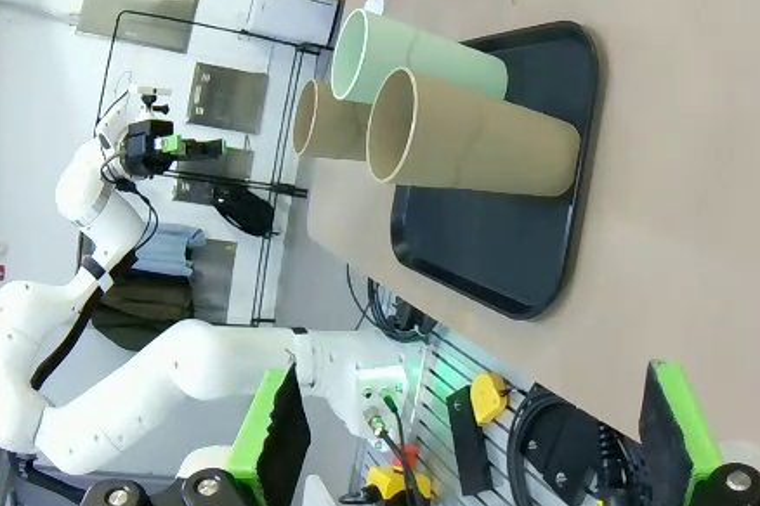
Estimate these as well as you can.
Prompt: How wide do my fingers need to spread to hold the tan cup at (441, 136) in cm? Return JSON.
Response: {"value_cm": 6.9}

Prompt: How long does the tan cup at (441, 136) measure from end to end in cm? Return JSON.
Response: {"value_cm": 16.6}

Prompt: Depth-wise, the tan cup at (441, 136) or the green cup at (375, 45): which comes first? Return JSON.
Response: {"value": "tan cup"}

